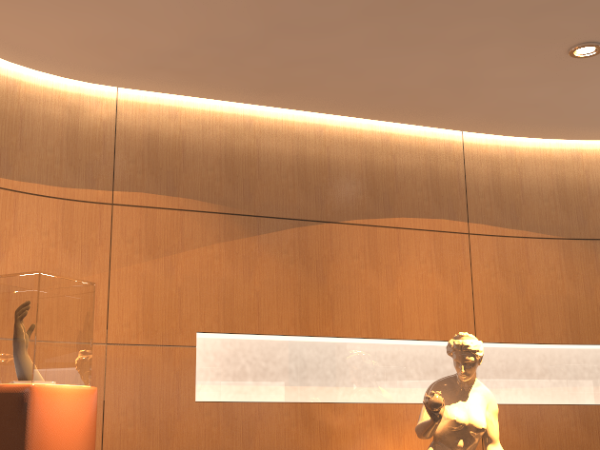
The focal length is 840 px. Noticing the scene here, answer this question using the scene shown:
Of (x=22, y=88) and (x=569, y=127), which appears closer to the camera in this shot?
(x=22, y=88)

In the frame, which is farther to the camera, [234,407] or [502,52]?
[234,407]

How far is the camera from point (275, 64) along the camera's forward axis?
15.7ft

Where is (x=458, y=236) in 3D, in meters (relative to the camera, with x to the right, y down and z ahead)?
(1.09, 0.08, 5.91)

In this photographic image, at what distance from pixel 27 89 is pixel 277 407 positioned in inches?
95.0

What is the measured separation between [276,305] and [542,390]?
198 cm

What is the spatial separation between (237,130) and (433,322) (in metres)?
1.82

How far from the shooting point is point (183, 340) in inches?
197

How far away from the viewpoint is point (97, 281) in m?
4.88

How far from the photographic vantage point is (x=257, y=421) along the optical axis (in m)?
5.08

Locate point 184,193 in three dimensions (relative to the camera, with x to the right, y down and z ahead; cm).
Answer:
(-72, -19, 520)

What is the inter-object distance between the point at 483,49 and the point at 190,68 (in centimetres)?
164

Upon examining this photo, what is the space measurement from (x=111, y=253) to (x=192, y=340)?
706mm

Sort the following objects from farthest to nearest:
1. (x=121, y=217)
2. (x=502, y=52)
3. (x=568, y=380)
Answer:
1. (x=568, y=380)
2. (x=121, y=217)
3. (x=502, y=52)

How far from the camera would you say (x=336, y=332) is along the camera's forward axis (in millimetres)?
5401

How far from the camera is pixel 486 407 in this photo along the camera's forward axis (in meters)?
4.95

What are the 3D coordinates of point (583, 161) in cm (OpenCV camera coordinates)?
(207, -47, 631)

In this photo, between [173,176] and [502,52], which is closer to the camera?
[502,52]

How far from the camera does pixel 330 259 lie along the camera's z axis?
18.0ft

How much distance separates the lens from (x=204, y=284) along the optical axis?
5130 mm

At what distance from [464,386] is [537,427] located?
3.73 ft

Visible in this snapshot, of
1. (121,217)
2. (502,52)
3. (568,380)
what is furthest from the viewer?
(568,380)

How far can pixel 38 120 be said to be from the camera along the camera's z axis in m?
4.86
